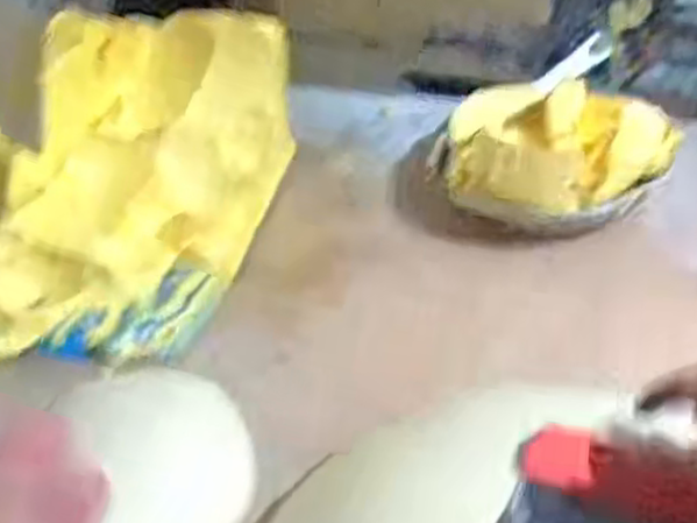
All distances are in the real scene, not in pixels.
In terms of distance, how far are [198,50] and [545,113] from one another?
36.6 cm

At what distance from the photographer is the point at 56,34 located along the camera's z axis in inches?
36.71

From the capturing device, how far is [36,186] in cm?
88.0

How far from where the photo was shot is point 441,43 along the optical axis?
126.8cm

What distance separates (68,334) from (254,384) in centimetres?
16.3

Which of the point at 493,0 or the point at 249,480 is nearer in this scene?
the point at 249,480

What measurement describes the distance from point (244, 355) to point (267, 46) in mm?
341

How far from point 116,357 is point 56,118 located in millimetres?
263

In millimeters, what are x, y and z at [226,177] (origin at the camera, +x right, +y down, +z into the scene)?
(-125, -88, 949)

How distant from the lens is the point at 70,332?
804mm

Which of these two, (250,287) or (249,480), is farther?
(250,287)

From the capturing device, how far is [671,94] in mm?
1506

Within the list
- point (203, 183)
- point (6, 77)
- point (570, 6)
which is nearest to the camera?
point (203, 183)

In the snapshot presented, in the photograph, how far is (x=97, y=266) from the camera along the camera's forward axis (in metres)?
0.884

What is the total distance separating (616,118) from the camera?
883 millimetres

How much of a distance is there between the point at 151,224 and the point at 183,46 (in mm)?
193

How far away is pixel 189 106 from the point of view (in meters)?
0.932

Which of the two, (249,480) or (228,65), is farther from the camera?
(228,65)

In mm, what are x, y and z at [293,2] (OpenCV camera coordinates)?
(-80, -387, 1344)

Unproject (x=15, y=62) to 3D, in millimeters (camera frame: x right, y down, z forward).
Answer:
(-510, -310, 1441)

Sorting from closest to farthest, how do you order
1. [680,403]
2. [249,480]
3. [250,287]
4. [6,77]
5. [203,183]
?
[680,403], [249,480], [250,287], [203,183], [6,77]

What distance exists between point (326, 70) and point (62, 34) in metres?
0.529

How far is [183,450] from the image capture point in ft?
2.169
